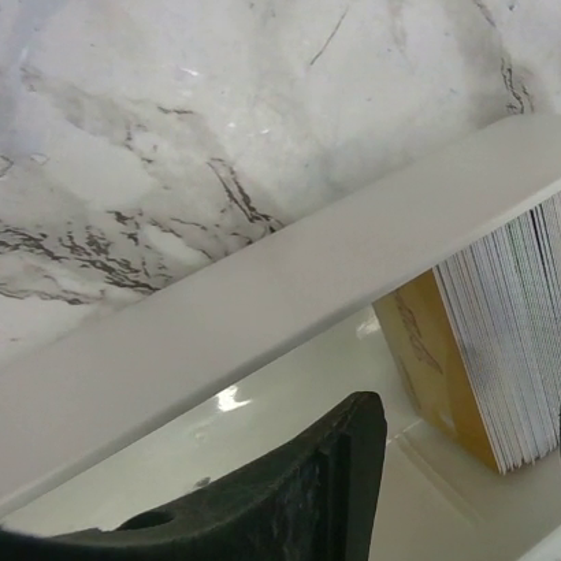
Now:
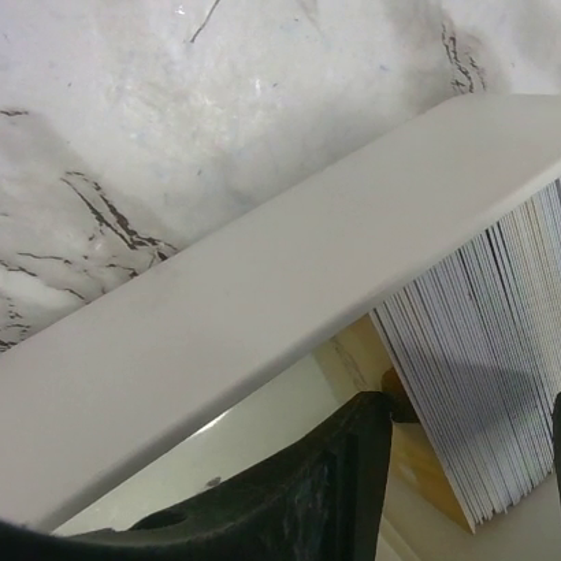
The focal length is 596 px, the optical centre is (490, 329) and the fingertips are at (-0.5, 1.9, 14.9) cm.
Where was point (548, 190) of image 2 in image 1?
out of view
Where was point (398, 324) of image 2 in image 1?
[455, 281]
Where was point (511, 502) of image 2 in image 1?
[538, 455]
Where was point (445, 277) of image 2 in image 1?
[498, 251]
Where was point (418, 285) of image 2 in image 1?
[473, 249]
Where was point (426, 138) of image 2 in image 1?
[481, 147]
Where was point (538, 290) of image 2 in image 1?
out of view
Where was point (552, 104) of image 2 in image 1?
out of view
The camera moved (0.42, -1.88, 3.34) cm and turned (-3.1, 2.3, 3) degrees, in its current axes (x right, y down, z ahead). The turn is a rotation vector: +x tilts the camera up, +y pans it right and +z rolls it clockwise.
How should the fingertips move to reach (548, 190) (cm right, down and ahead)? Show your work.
Match in image 1: out of view, so can't triangulate
Depth ~ 14.1 cm
Right of the camera = (x - centre x) * depth / focal length = (548 - 490) * 14.1 / 596 = 1.4 cm
Down from the camera = (y - centre y) * depth / focal length = (190 - 329) * 14.1 / 596 = -3.3 cm
Offset = (right, down, depth) - fingertips = (1.4, -3.3, 14.1) - (-0.5, 1.9, 14.9) = (1.9, -5.2, -0.8) cm
Between the fingers? no
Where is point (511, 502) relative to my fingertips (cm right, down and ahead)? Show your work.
Match in image 1: (538, 455)
Lens distortion: small
Without the rotation = (538, 455) rotated by (3.1, -2.3, -3) degrees = (519, 419)
Shift in y = 419 - 502 = -83 px
Pixels from centre = 419 - 329 = 90 px
Depth = (focal length * move down - pixels from centre * move ahead) / shift = (596 * (-1.88) - 90 * 3.34) / (-83) = (-1120.48 - 300.6) / (-83) = -1421.08 / (-83) = 17.1 cm
Right of the camera = (x - centre x) * depth / focal length = (511 - 490) * 17.1 / 596 = 0.6 cm
Down from the camera = (y - centre y) * depth / focal length = (502 - 329) * 17.1 / 596 = 5.0 cm
Offset = (right, down, depth) - fingertips = (0.6, 5.0, 17.1) - (-0.5, 1.9, 14.9) = (1.1, 3.1, 2.2) cm
Between the fingers? no
